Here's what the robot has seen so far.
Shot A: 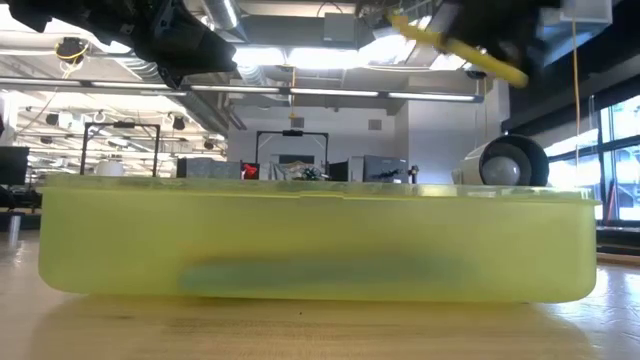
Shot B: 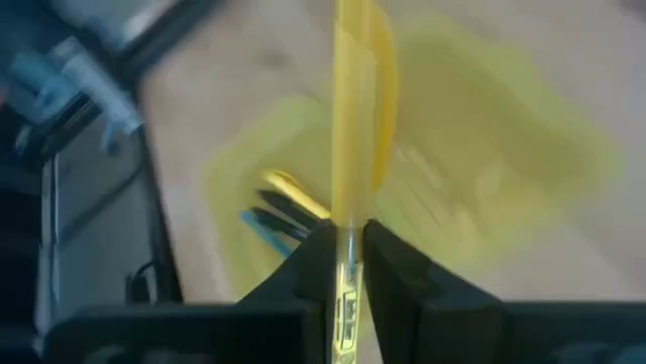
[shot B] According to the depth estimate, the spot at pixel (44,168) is 601 millimeters from the camera.
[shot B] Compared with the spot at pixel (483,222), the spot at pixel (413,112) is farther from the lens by 58 millimeters.
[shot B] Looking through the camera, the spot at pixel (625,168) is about 210 millimeters away.
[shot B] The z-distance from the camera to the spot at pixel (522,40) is 272 millimeters.
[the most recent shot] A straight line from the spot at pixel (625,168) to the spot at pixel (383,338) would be 226 millimeters long.
